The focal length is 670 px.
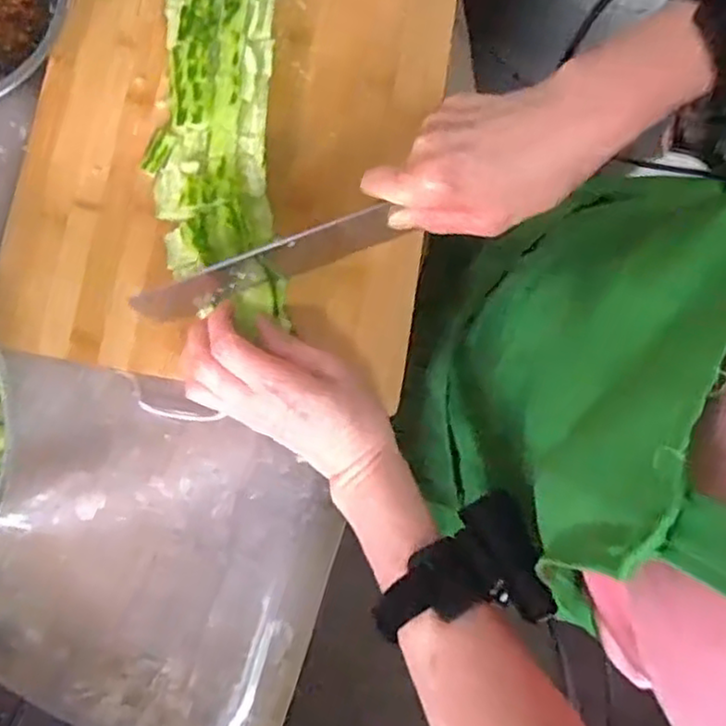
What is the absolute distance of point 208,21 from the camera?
1.421 ft

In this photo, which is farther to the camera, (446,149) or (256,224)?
(256,224)

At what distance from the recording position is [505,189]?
0.34 meters

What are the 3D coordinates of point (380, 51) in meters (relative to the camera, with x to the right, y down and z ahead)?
(0.012, -0.223, 0.464)

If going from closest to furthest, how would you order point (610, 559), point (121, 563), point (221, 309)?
1. point (610, 559)
2. point (221, 309)
3. point (121, 563)

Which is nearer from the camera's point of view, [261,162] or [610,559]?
[610,559]

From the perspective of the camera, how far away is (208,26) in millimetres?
433

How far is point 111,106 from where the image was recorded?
1.433 ft

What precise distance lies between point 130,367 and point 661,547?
33.1cm

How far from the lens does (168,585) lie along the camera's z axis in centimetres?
43.9

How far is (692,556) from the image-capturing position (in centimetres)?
19.5

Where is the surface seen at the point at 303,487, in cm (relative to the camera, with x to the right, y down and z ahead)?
(-4.1, 8.2, 45.9)

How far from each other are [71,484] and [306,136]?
282 millimetres

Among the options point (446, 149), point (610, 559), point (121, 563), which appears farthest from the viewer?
point (121, 563)

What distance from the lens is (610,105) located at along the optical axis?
1.060ft

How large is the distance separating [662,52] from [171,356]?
0.32 m

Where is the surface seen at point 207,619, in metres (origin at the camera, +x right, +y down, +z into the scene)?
(-0.101, 0.162, 0.442)

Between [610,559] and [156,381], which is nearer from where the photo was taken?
[610,559]

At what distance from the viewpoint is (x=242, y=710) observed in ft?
1.44

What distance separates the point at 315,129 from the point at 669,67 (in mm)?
229

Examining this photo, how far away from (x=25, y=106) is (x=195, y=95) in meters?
0.15

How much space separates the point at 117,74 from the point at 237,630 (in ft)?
1.25

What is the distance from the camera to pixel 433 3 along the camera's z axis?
1.545ft
